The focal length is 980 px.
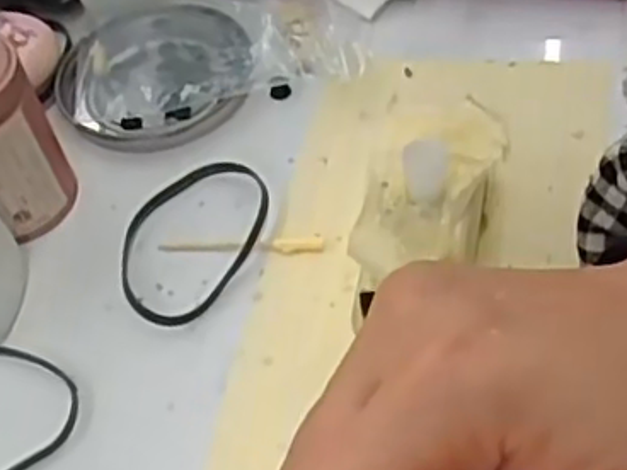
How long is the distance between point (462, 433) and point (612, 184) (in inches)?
4.17

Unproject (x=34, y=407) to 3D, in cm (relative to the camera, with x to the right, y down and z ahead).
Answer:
(-8.8, 5.5, 31.0)

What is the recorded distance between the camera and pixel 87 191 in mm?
372

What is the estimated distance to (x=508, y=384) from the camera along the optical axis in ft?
0.58

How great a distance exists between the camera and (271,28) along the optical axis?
399mm

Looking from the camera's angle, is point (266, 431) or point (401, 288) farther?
point (266, 431)

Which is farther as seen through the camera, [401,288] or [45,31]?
[45,31]

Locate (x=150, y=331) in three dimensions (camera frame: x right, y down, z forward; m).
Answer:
(-0.054, 0.032, 0.327)

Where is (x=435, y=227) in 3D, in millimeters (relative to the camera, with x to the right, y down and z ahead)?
(37, -2, 295)

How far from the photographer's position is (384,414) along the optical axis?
0.573 feet

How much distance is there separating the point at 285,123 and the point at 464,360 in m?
0.21

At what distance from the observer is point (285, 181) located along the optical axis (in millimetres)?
358

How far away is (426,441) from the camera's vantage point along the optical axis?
175 millimetres

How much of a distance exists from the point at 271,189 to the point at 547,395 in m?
0.19

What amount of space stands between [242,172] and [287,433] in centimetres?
10.8

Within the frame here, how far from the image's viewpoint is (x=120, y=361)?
0.32 metres

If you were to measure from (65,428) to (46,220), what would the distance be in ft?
0.29

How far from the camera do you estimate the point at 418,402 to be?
0.572 feet

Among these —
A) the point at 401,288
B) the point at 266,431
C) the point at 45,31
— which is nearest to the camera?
the point at 401,288

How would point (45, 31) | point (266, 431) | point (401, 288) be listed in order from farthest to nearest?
point (45, 31), point (266, 431), point (401, 288)

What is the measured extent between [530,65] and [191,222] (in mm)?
146

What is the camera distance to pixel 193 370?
0.32 metres
